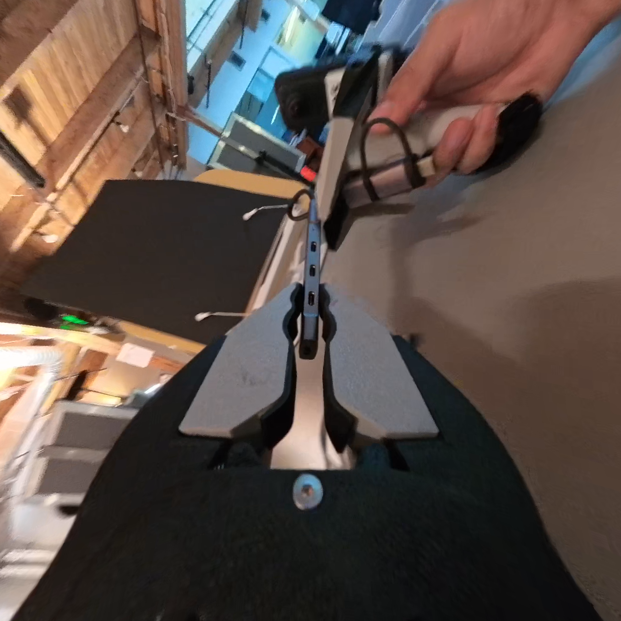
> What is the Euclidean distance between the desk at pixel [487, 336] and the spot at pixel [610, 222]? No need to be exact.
The distance is about 76 millimeters.
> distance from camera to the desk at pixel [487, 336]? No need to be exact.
157 millimeters from the camera.
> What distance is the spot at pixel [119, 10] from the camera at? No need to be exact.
3463 millimeters or so.
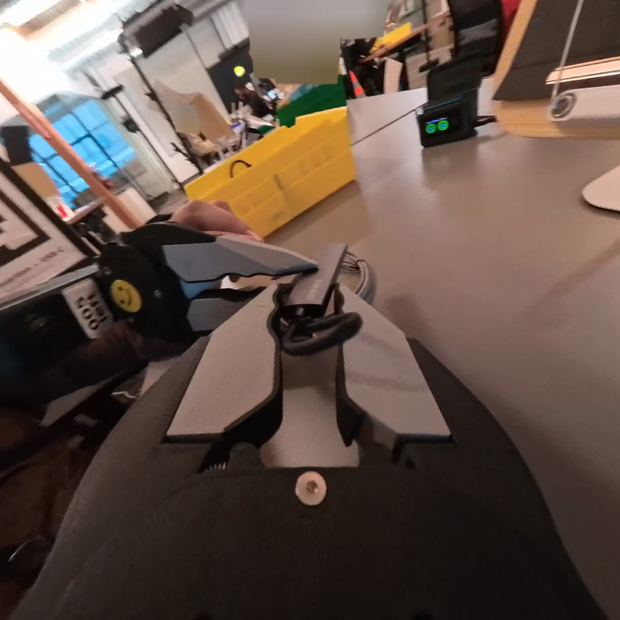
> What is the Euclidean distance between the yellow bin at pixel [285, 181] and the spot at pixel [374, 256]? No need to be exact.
The distance is about 215 millimeters.
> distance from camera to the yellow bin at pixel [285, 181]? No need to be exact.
403 millimeters from the camera.
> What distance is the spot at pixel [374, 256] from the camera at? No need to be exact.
283 millimeters or so.
